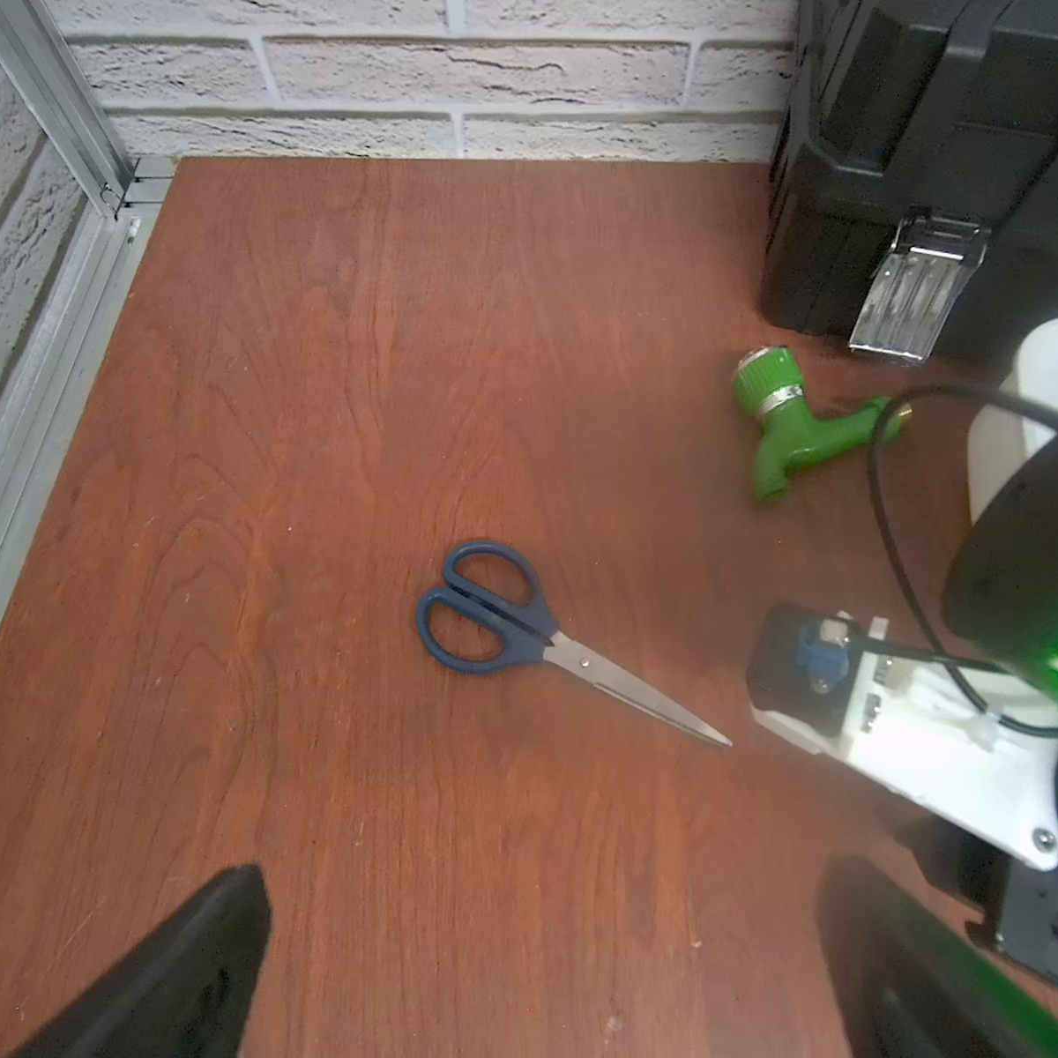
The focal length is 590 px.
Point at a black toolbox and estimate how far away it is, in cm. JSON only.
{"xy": [1034, 160], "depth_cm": 28.6}
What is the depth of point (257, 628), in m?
0.307
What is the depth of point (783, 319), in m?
0.399
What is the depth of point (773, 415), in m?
0.347
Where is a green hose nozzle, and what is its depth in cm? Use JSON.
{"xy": [800, 438], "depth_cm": 33.8}
